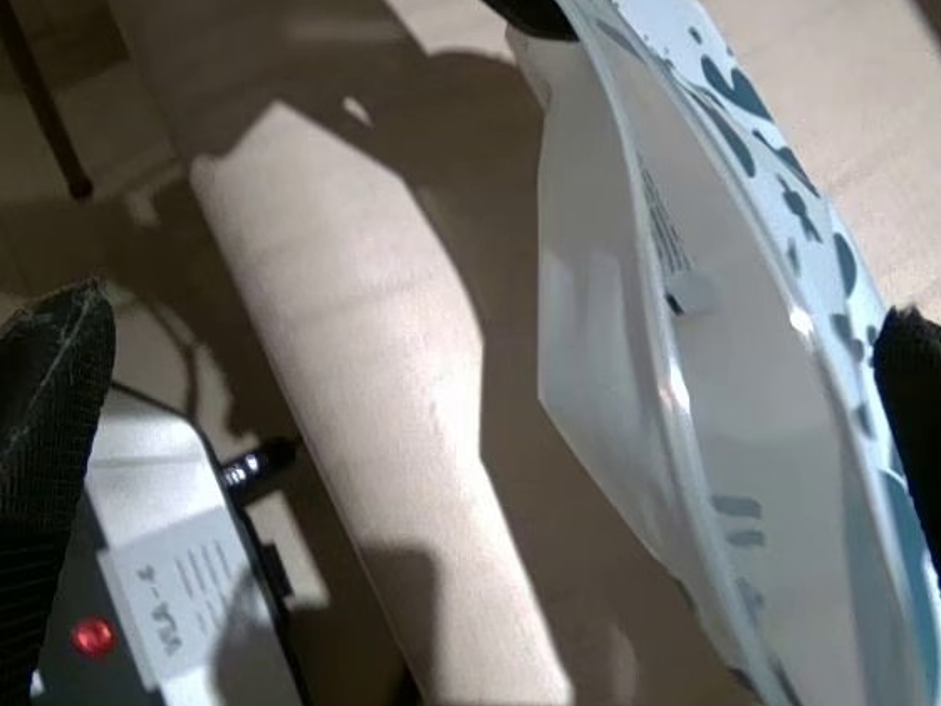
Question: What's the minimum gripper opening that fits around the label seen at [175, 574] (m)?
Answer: roughly 0.097 metres

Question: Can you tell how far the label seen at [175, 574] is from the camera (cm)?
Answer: roughly 77.2 centimetres

